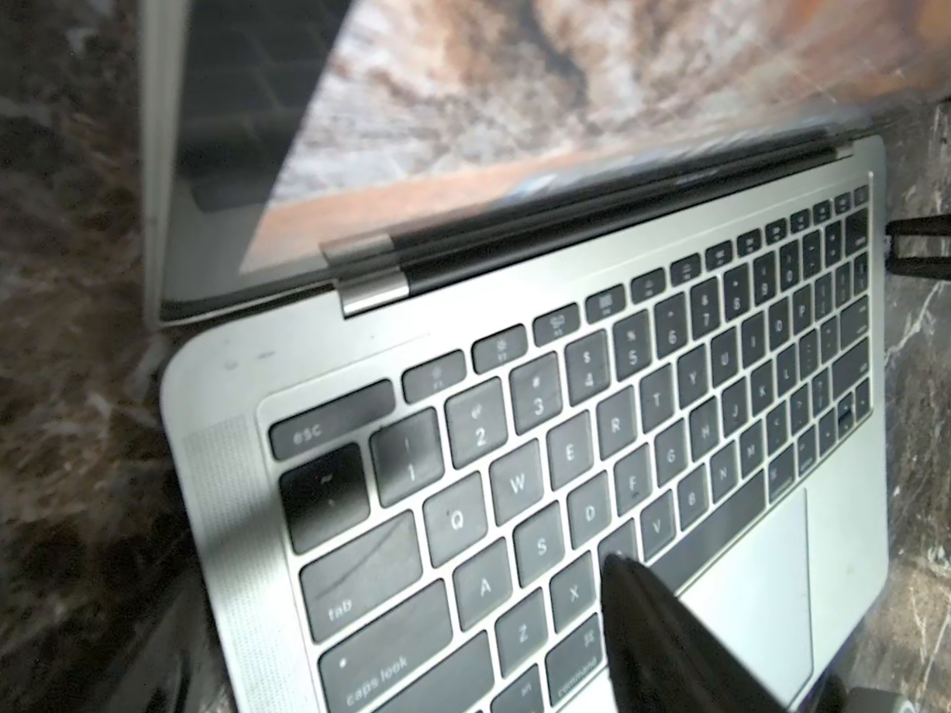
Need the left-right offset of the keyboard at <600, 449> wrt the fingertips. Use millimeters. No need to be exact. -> right 54 mm
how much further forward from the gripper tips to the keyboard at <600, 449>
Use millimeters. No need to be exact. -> 48 mm
